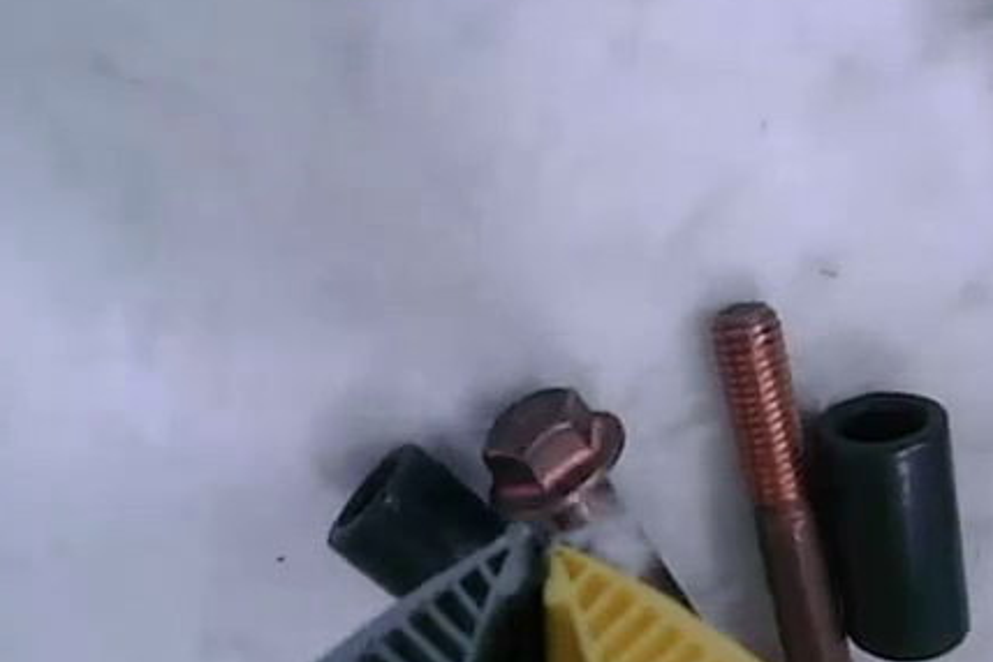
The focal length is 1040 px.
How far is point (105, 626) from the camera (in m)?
0.156
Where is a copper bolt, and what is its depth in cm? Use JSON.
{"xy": [554, 447], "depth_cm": 13.4}
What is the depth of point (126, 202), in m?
0.136
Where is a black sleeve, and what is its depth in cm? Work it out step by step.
Position in the image: (403, 517)
Edge pixels: (368, 575), (458, 478)
Size in the image = √((458 - 368)² + (575 - 478)²) = 132 px
Actual size ≈ 1.7 cm
Depth = focal length × actual size / size in the image = 1040 × 1.7 / 132 = 13.4 cm
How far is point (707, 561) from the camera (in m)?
0.157
